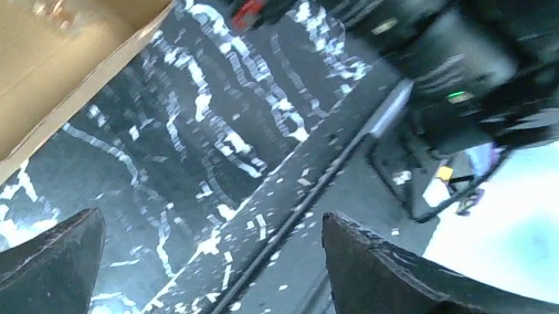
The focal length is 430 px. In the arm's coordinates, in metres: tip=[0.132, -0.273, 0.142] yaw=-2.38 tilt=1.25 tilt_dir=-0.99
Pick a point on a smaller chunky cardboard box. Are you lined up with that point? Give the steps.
Smaller chunky cardboard box: at (7, 12)
Going straight down, the gripper lands at: (101, 258)
Gap right in the picture: about -0.076 m
Gap up in the picture: about 0.147 m
Picture right, in the arm's axes = (cos(yaw), sin(yaw)) = (cos(-2.38), sin(-2.38)) = (-0.724, -0.690)
Picture up, in the arm's axes = (-sin(yaw), cos(yaw)) = (0.690, -0.724)
Move = gap right * picture right + gap up * picture up = -0.076 * (-0.724, -0.690) + 0.147 * (0.690, -0.724) = (0.156, -0.054) m
Target = tip + move = (0.132, -0.273) + (0.156, -0.054) = (0.288, -0.327) m
Distance to move = sqrt(0.156^2 + (-0.054)^2) = 0.165 m
Lined up (within 0.02 m)? 0.165 >= 0.02, so no
